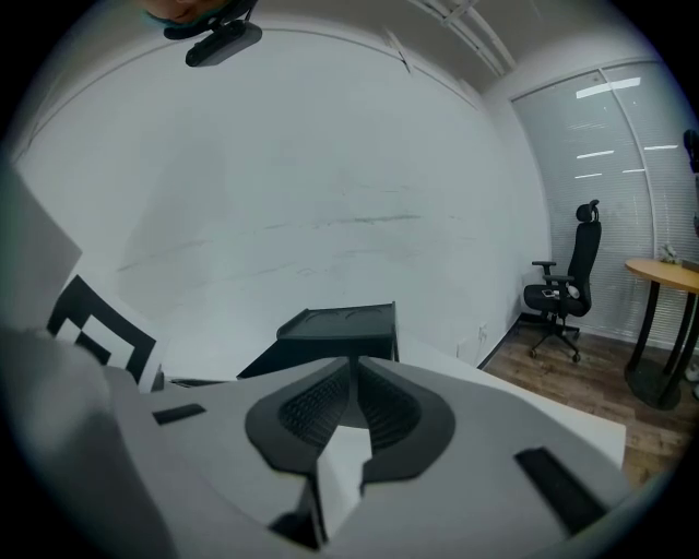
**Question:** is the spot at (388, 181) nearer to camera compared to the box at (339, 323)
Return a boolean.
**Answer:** false

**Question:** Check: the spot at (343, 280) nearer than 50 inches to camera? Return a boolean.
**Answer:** true

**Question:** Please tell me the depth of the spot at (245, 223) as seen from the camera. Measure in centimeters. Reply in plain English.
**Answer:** The distance from the camera to the spot at (245, 223) is 35.0 centimeters.

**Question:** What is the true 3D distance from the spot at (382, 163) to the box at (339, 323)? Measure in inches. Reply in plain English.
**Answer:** The spot at (382, 163) and the box at (339, 323) sit about 21.0 inches from each other.

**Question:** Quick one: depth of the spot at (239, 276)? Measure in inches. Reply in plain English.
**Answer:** The spot at (239, 276) appears at a camera distance of 14.0 inches.

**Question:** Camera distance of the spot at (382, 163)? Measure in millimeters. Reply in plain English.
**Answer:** In camera coordinates, the spot at (382, 163) has a depth of 497 millimeters.

